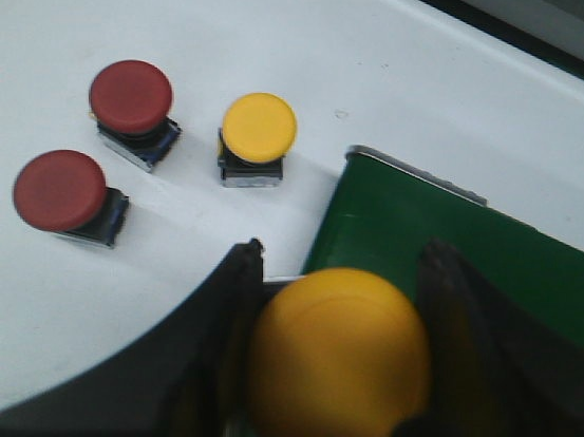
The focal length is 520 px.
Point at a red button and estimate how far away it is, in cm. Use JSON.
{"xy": [59, 188], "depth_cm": 23.6}
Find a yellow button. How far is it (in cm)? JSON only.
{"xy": [259, 122], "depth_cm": 26.6}
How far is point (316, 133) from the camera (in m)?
0.35
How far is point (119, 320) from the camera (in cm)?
29.1
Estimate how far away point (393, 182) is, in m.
0.28
